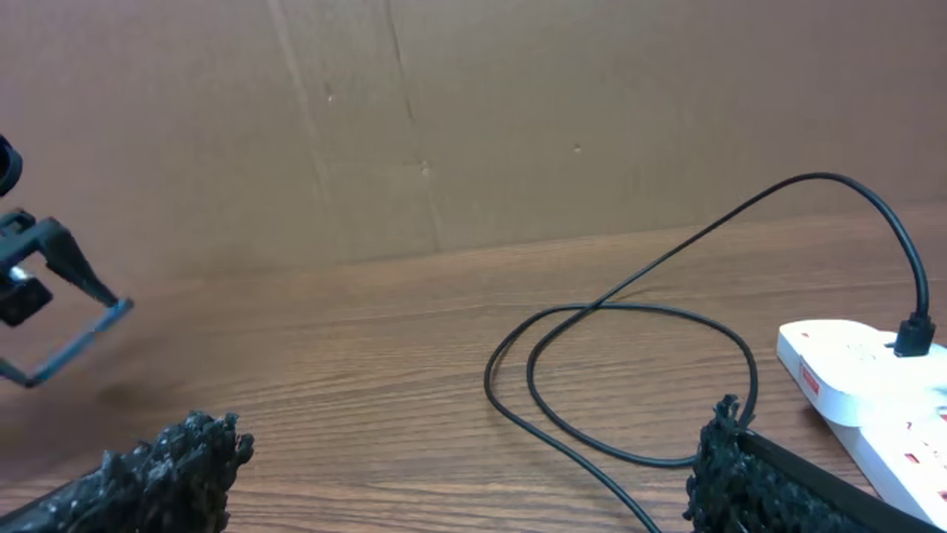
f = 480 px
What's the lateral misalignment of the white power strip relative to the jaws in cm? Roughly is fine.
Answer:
From here, 21 centimeters to the right.
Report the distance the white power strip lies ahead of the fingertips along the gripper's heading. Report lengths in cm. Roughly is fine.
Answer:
13 centimeters in the pointing direction.
